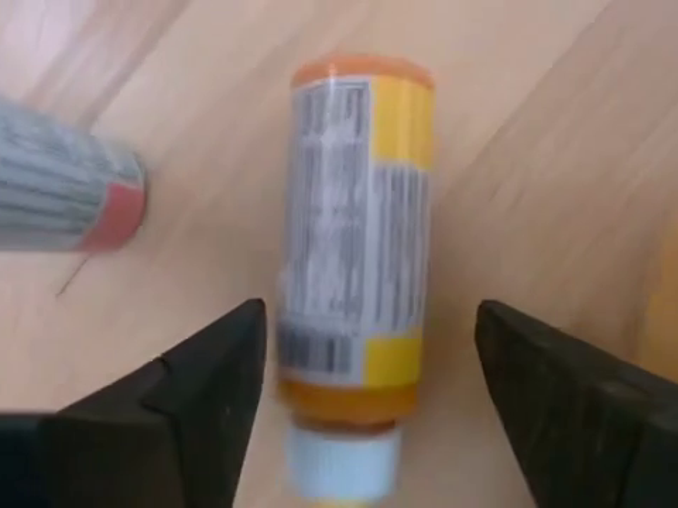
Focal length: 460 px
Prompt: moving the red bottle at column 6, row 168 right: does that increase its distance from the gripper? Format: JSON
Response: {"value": false}

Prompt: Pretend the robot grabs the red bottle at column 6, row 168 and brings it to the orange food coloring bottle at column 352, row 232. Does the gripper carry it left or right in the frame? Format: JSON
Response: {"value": "right"}

